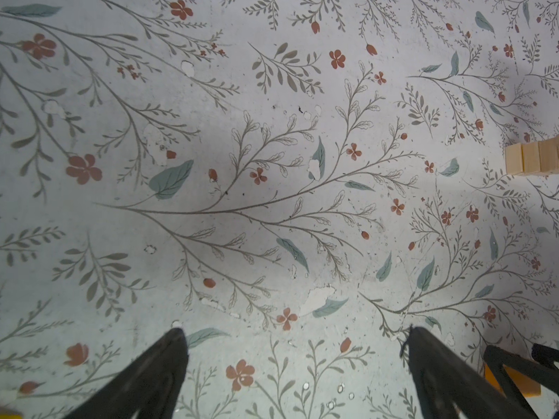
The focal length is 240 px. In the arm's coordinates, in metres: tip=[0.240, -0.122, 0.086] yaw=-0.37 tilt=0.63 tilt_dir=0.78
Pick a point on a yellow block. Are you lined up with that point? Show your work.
Yellow block: pixel (514, 150)
Spot straight below the gripper: (266, 292)
Offset right in the picture ≈ 0.269 m
Offset up in the picture ≈ 0.124 m
Picture right, in the arm's axes = (cos(yaw), sin(yaw)) = (cos(-0.37), sin(-0.37)) = (0.932, -0.362)
Picture up, in the arm's axes = (-sin(yaw), cos(yaw)) = (0.362, 0.932)
Move = offset right × picture right + offset up × picture up = 0.269 × (0.932, -0.362) + 0.124 × (0.362, 0.932) = (0.296, 0.018) m
New position = tip + move = (0.240, -0.122) + (0.296, 0.018) = (0.536, -0.104) m
Length of the move = √(0.296² + 0.018²) = 0.297 m
Lined up (within 0.02 m)? 0.297 ≥ 0.02, so no
